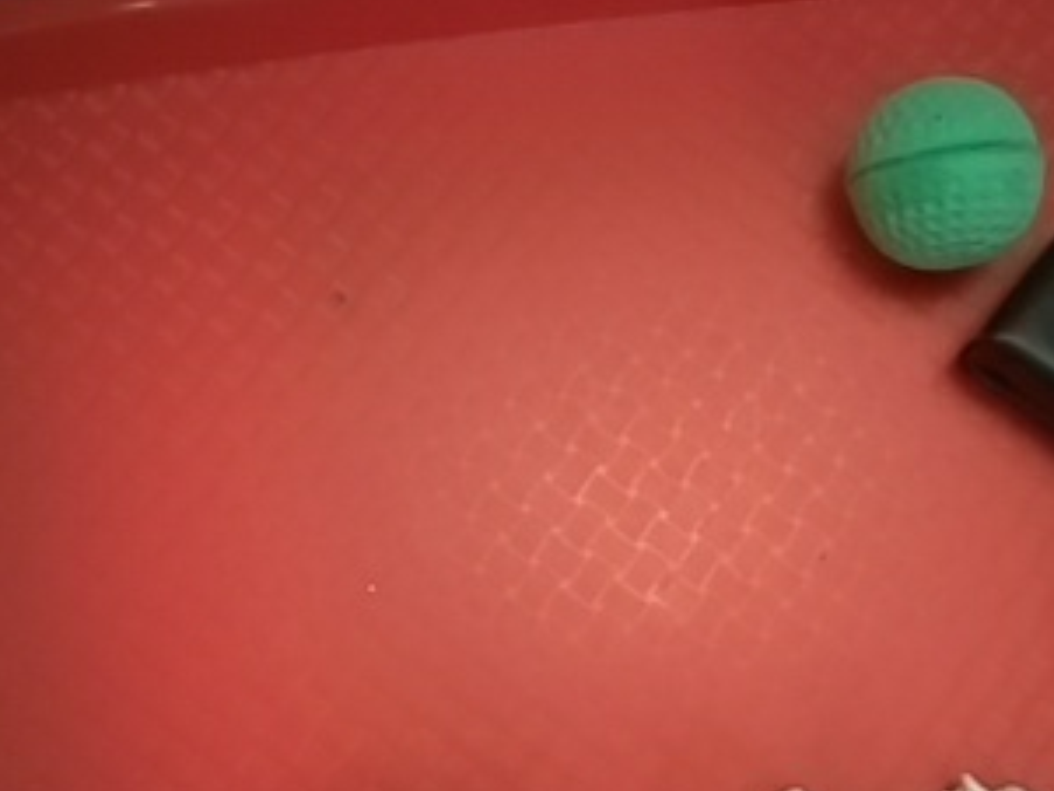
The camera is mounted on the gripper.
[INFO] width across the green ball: 43 millimetres.
